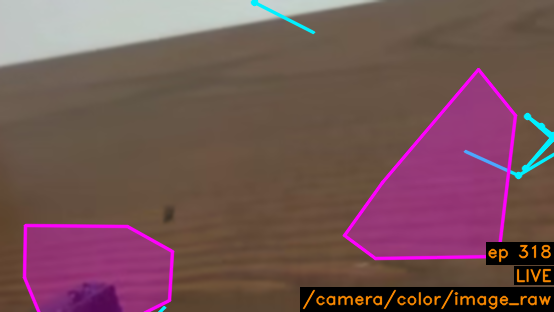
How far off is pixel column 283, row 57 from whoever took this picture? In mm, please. about 565 millimeters
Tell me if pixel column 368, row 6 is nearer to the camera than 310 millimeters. no
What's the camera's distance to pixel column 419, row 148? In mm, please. about 404 millimeters
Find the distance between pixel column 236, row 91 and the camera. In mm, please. about 543 millimeters
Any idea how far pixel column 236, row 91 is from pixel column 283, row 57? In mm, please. about 54 millimeters
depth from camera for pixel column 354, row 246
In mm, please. about 353 millimeters
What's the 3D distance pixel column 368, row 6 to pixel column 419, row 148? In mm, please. about 242 millimeters
